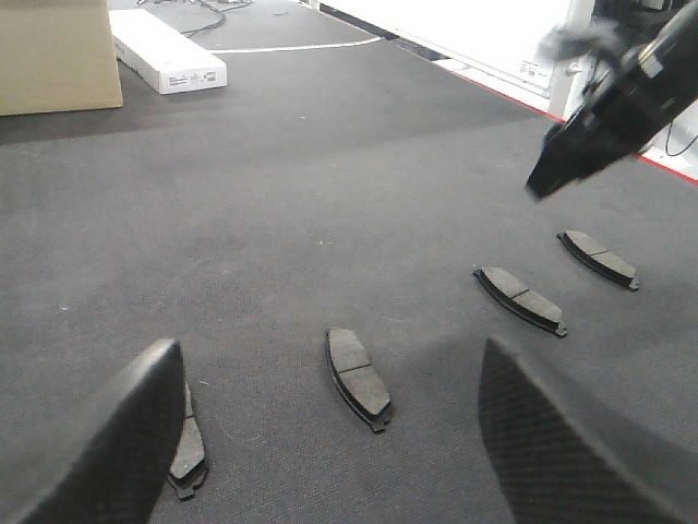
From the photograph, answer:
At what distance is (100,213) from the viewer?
66.8 centimetres

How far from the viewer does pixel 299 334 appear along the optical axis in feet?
1.654

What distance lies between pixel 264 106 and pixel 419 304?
61.5 cm

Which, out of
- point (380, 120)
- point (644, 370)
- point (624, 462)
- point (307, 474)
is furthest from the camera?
point (380, 120)

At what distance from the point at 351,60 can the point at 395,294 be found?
0.912 meters

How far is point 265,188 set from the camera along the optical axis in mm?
748

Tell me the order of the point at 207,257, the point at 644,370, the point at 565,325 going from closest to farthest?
1. the point at 644,370
2. the point at 565,325
3. the point at 207,257

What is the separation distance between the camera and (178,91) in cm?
105.1

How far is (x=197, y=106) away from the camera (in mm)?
1001

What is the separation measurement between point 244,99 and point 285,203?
0.420 metres

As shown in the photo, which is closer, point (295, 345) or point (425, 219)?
point (295, 345)

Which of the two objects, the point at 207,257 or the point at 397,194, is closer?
the point at 207,257

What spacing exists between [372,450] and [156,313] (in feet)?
0.804

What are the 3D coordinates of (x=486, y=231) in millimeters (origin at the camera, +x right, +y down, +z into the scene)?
(191, -8, 678)

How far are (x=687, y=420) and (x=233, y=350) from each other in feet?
1.271

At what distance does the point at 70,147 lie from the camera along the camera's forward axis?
32.40 inches

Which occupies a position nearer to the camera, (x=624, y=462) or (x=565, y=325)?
(x=624, y=462)

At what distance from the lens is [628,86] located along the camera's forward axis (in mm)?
414

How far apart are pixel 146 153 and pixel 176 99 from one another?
0.791ft

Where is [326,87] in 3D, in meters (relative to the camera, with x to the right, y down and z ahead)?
(-0.018, -0.320, 1.142)

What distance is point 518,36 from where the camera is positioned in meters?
1.143

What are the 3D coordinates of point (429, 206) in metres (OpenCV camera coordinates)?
(0.127, -0.043, 0.726)

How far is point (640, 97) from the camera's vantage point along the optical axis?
411 mm
